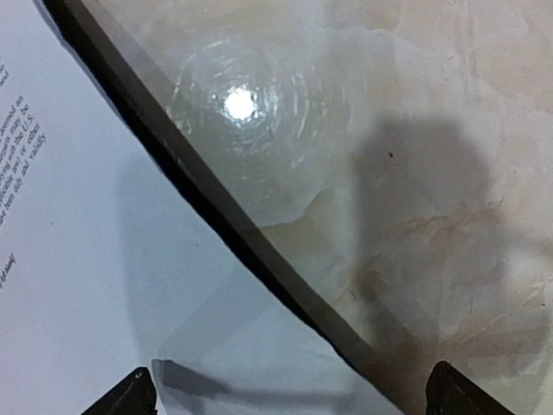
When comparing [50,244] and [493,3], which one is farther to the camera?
[50,244]

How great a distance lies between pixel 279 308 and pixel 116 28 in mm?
105

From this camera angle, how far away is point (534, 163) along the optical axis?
8.8cm

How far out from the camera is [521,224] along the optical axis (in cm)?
9.2

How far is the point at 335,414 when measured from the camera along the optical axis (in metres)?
0.110

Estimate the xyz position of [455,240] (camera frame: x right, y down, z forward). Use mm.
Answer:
(53, 10, 96)

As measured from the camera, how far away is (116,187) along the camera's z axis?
0.103m

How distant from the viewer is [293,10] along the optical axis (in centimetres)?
9.1

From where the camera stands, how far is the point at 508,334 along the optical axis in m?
0.098

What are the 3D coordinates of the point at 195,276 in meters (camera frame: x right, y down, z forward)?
(-0.025, 0.021, 0.107)

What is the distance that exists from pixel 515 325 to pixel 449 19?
10.1 cm

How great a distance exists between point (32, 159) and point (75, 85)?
1.20 inches

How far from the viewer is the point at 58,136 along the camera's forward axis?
0.102 m

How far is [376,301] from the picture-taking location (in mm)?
101

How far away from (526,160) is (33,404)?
21.7 centimetres
